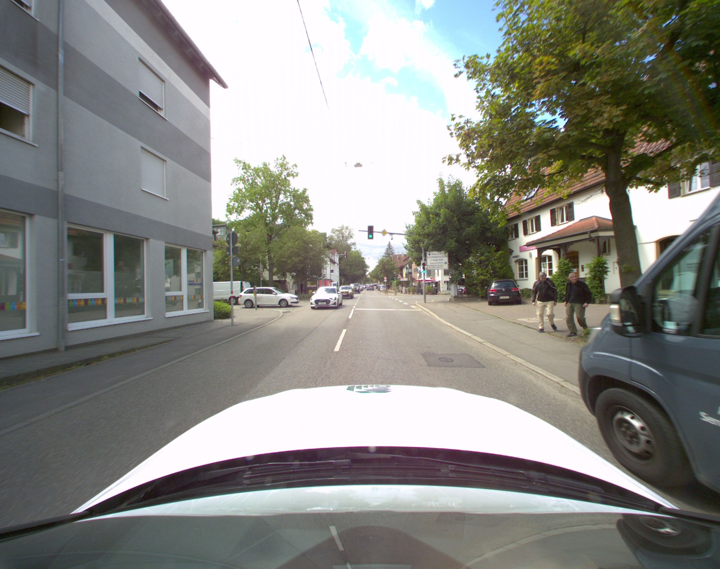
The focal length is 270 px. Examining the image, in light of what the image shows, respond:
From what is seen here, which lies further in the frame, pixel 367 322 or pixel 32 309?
pixel 367 322

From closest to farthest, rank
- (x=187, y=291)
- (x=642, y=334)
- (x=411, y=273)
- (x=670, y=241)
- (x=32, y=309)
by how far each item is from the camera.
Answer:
(x=670, y=241) → (x=642, y=334) → (x=32, y=309) → (x=187, y=291) → (x=411, y=273)

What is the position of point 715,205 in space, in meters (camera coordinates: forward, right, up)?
(1.60, 2.08, 0.45)

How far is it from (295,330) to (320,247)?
20.5 metres

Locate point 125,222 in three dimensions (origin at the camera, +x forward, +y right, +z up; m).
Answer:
(8.07, -7.18, 1.78)

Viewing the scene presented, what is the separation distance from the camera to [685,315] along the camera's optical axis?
6.15ft

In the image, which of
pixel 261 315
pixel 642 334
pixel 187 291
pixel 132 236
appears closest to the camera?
pixel 642 334

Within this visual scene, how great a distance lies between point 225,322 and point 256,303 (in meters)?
7.98

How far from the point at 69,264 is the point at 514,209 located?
11.7 metres

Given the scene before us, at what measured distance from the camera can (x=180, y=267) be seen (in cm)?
1200

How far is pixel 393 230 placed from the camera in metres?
20.8

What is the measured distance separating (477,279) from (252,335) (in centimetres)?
1563

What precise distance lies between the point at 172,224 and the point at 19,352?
552cm

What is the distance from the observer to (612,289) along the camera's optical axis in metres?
2.03

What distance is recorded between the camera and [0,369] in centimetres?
481

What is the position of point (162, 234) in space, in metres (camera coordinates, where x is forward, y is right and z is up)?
(9.46, -7.12, 1.66)

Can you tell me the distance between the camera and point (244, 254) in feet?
81.7

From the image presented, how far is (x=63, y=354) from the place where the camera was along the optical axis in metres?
5.86

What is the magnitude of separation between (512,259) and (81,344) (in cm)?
2323

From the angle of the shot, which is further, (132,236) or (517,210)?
(132,236)

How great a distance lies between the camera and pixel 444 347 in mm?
6699

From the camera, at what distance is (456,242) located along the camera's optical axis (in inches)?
812

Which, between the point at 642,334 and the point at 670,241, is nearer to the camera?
the point at 670,241
